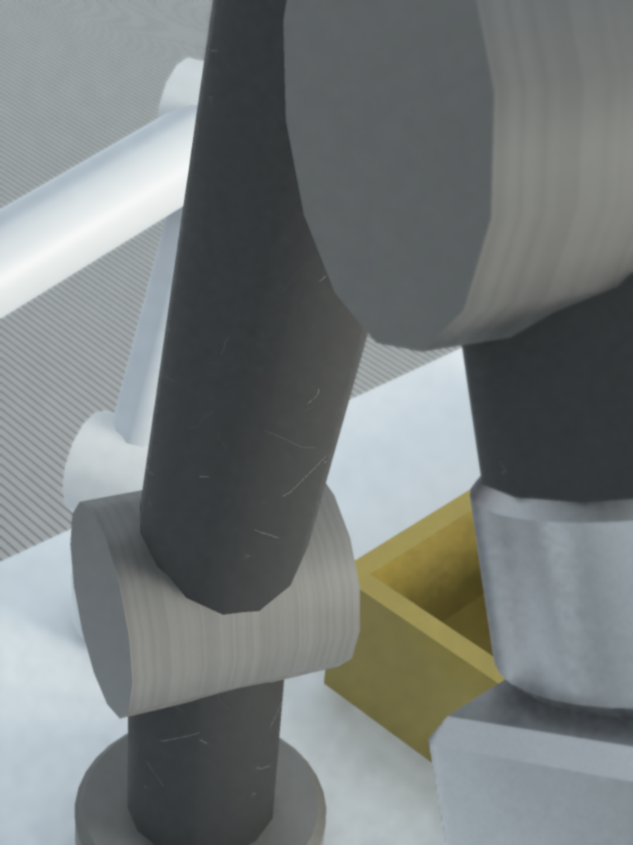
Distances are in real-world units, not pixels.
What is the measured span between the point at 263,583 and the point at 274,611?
0.021m

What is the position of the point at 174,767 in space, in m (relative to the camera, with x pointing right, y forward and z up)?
(-0.058, 0.651, -0.141)

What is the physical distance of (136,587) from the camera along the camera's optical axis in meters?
0.582

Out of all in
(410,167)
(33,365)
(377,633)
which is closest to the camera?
(410,167)

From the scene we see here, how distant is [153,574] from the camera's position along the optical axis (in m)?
0.586

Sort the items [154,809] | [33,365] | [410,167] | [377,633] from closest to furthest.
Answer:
1. [410,167]
2. [154,809]
3. [377,633]
4. [33,365]

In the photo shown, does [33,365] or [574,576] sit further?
[33,365]

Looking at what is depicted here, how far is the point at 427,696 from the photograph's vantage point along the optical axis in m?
0.765

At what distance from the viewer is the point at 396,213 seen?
10.74 inches

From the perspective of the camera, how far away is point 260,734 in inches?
25.62

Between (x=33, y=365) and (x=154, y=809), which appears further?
(x=33, y=365)

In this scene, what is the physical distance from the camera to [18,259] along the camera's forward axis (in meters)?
0.702

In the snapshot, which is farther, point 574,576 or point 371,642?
point 371,642

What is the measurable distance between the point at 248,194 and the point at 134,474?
0.347 metres

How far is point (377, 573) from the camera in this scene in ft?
2.580

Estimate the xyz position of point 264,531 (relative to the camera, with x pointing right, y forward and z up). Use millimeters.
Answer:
(-18, 558, -38)

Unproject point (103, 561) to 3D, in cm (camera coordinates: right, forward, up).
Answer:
(-8.1, 59.8, -5.2)

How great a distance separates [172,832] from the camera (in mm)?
673

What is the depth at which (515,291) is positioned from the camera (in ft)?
0.842

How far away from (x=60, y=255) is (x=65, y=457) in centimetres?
145.4

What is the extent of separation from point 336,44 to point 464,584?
1.984ft

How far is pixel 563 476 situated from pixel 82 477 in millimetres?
528

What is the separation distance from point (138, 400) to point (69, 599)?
5.64 inches
